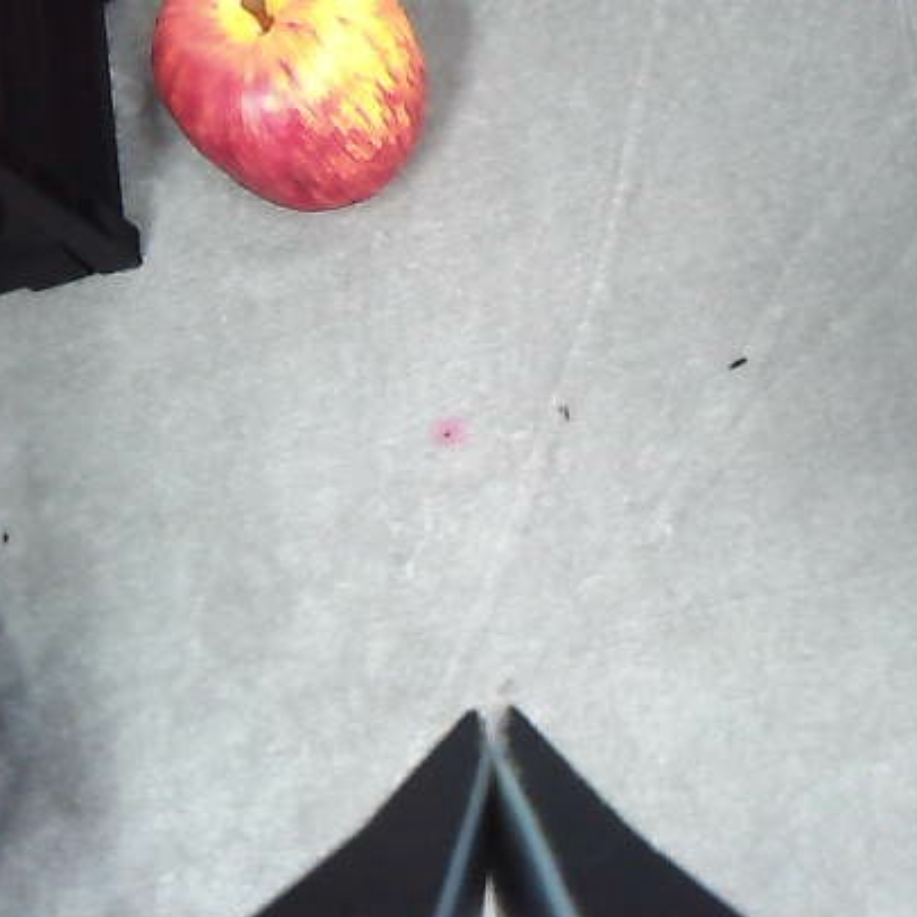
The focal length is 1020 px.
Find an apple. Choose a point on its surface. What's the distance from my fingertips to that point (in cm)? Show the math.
Where the fingertips would meet: pixel (496, 735), depth ≈ 13.4 cm
Apple: pixel (290, 91), depth ≈ 27.6 cm
Ahead = object depth - fingertip depth = 27.6 - 13.4 = 14.2 cm
Right of the fingertips ≈ -5.6 cm
Down from the fingertips ≈ -14.7 cm
Total distance = √(ahead² + right² + down²) = √(14.2² + (-5.6)² + (-14.7)²) = 21.2 cm
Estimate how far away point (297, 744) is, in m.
0.316
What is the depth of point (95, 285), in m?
0.358
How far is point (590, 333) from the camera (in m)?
0.312
